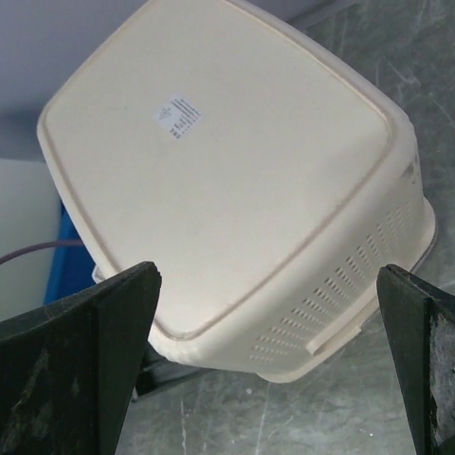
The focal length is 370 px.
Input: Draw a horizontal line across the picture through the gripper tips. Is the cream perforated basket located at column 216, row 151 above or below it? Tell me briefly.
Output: The cream perforated basket located at column 216, row 151 appears above the gripper tips in the picture.
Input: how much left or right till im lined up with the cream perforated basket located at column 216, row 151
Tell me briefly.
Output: 4.7cm to the left, more or less.
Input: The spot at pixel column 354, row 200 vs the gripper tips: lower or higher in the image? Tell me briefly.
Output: In the image, the spot at pixel column 354, row 200 appears higher than the gripper tips.
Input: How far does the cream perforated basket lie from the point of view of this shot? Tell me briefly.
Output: Estimated at 28.2cm.
